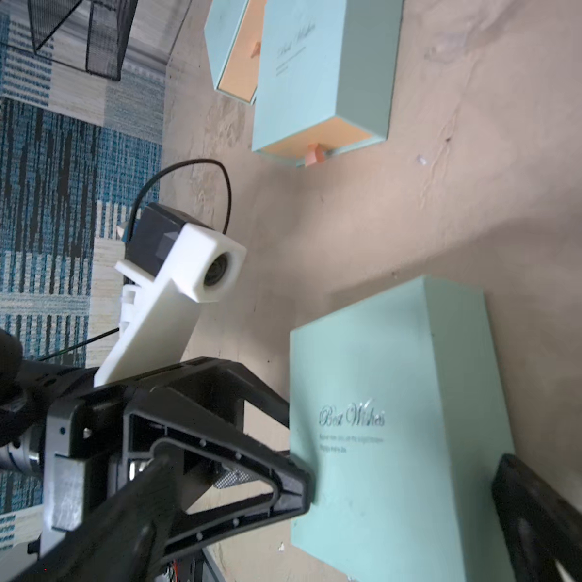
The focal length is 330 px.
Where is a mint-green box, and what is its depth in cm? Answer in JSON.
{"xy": [401, 439], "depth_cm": 10.6}
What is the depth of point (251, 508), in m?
0.138
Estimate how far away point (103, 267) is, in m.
0.661
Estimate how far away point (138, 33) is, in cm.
66.6
